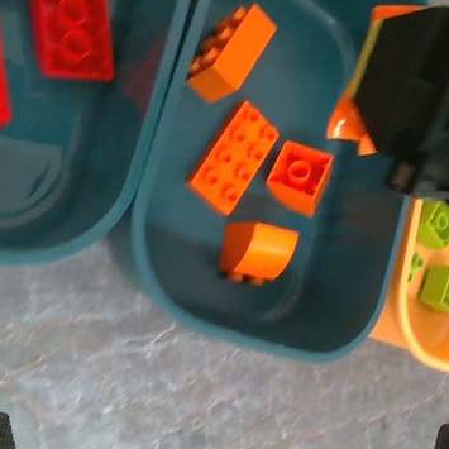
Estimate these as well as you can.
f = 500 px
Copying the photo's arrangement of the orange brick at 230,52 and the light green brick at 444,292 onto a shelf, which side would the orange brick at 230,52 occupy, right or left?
Left
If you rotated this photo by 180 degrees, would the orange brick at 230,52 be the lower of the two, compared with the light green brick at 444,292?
Yes
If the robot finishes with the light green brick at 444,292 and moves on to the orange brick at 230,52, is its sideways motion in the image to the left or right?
Left
